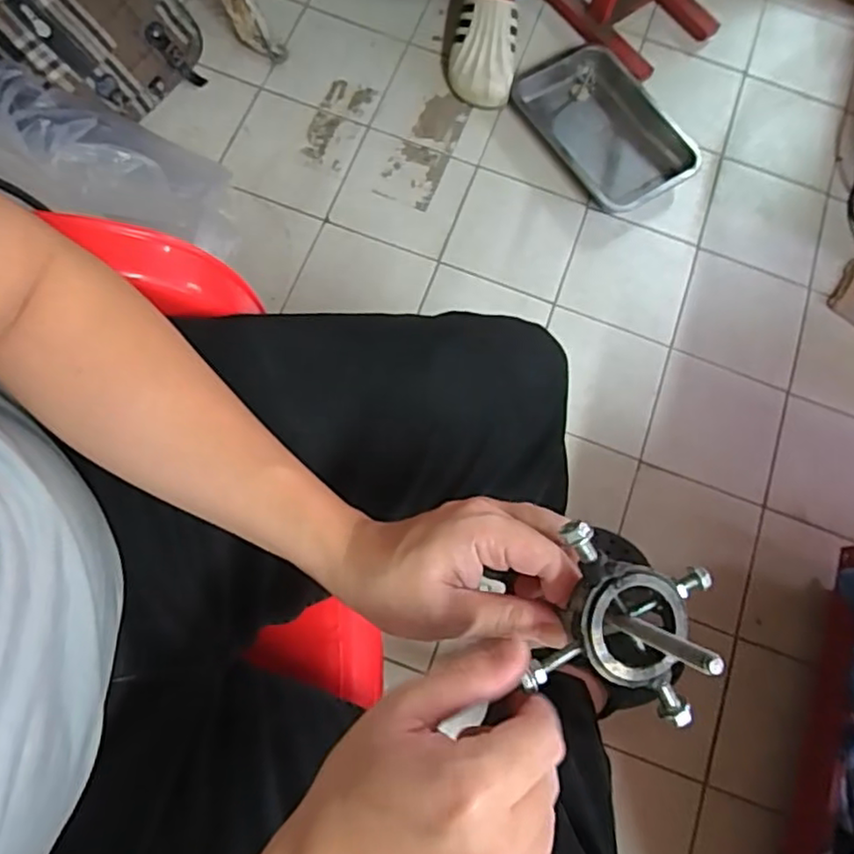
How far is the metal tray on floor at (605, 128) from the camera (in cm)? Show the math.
Edge pixels: (548, 58), (662, 193)
Real size ≈ 30.5 cm
Size in pixels = √((662 - 548)² + (193 - 58)²) = 177 px
Focal length ≈ 640 px
Distance from the camera = focal length × real size / size in pixels = 640 × 30.5 / 177 = 110.3 cm
